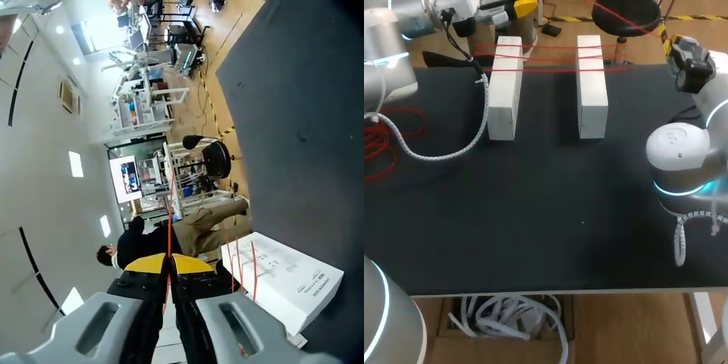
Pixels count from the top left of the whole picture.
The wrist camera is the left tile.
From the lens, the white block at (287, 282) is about 6.7 inches away.
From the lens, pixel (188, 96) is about 105.2 inches away.
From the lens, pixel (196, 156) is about 127.9 inches away.
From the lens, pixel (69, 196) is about 100.3 inches away.
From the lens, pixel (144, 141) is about 222.7 inches away.
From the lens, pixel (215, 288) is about 2.4 inches away.
